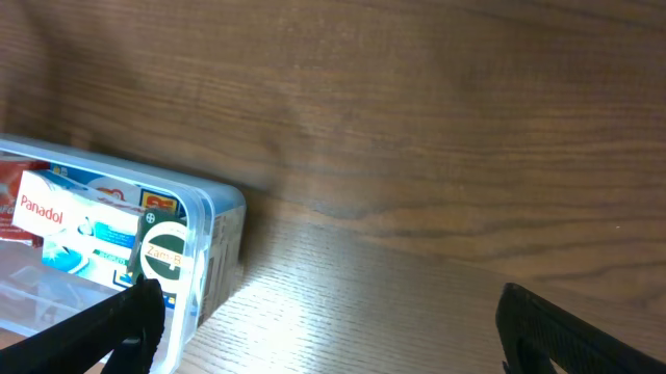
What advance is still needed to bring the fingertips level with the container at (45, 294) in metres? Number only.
0.176

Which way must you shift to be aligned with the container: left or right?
left

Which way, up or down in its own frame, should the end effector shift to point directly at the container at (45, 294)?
down

